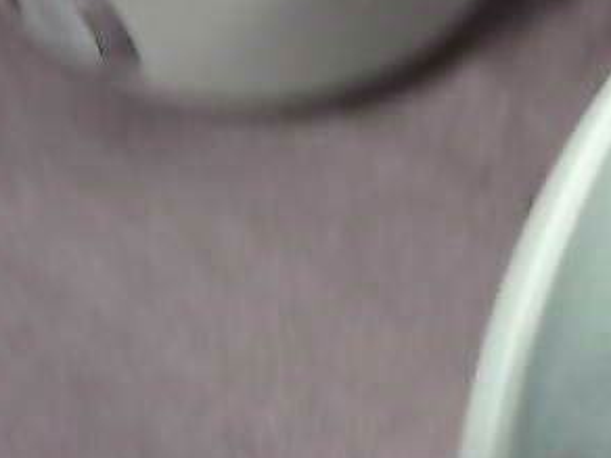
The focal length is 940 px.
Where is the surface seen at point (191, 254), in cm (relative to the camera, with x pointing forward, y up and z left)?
(42.5, -1.1, 4.9)

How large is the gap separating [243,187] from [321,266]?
0.053 metres

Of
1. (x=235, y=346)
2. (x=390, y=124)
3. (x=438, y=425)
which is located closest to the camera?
(x=438, y=425)

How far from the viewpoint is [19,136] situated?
462mm

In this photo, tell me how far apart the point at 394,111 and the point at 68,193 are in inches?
5.89

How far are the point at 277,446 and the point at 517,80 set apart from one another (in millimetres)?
198

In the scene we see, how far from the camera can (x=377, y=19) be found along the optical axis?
0.378 meters

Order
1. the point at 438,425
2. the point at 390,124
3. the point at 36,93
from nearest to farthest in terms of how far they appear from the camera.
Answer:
1. the point at 438,425
2. the point at 390,124
3. the point at 36,93

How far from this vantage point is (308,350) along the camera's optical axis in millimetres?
396

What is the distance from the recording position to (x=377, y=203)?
419 millimetres

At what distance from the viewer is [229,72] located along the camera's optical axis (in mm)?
398

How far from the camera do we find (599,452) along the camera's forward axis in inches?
5.39

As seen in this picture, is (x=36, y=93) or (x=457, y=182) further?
(x=36, y=93)

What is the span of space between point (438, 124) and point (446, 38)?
0.153 feet

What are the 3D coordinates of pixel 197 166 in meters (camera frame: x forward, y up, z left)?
(0.442, 0.028, 0.047)

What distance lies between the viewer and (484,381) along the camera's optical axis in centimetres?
9.7

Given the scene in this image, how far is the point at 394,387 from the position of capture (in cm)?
38.3

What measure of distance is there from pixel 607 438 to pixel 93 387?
0.995 feet

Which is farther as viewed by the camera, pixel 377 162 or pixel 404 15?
pixel 377 162

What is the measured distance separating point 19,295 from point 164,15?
0.142 metres

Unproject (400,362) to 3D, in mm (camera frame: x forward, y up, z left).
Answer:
(387, -55, -39)

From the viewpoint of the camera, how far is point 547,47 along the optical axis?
439mm

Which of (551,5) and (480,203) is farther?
(551,5)
